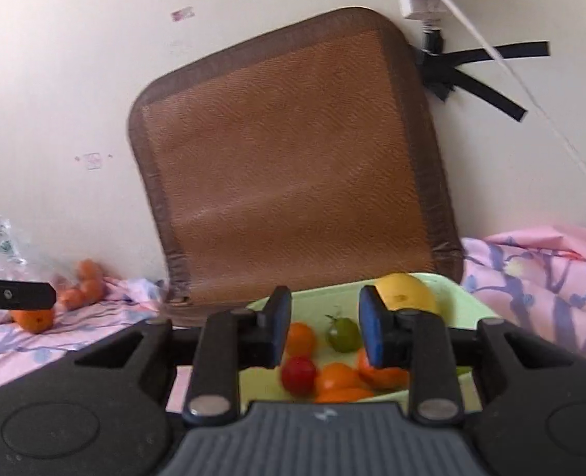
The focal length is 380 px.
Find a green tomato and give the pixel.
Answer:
[343, 334]

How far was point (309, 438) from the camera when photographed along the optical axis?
5.0 centimetres

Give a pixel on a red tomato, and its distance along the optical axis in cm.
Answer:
[298,375], 24.6 cm

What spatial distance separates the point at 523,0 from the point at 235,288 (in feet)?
1.707

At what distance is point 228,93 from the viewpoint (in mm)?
447

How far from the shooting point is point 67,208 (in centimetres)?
59.5

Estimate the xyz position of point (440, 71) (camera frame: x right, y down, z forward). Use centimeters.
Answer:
(16.5, -18.7, 38.7)

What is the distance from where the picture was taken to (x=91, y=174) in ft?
1.838

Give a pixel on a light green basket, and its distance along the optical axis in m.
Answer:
(462, 292), 0.281 m

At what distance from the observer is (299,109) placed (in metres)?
0.430

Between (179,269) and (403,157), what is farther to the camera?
(179,269)

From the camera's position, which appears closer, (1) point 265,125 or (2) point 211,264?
(1) point 265,125

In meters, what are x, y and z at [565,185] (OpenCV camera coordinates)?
(0.332, -0.058, 0.387)

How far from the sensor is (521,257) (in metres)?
0.378

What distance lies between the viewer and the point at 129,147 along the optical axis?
527 mm

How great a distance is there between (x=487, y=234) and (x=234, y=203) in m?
0.317

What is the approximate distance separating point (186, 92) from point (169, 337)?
44.1 centimetres

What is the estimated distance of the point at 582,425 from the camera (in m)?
0.042

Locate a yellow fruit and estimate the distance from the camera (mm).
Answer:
(408, 289), 286 mm

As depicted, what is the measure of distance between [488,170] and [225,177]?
323 mm

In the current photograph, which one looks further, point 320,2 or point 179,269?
point 179,269

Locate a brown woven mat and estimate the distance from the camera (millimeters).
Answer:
(291, 166), 451 millimeters
